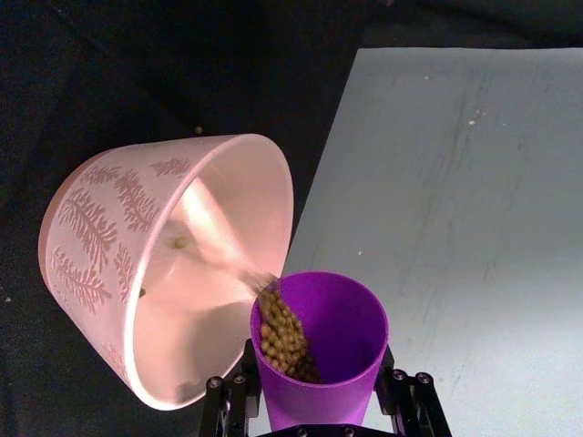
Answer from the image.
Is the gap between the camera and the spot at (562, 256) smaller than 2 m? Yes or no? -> Yes
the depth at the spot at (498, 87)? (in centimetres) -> 72.0 cm
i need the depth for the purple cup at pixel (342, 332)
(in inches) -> 6.3 in
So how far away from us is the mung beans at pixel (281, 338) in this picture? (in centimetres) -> 15.6 cm
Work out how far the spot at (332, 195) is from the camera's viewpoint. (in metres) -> 0.774 m
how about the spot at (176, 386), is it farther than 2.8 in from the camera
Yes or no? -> Yes
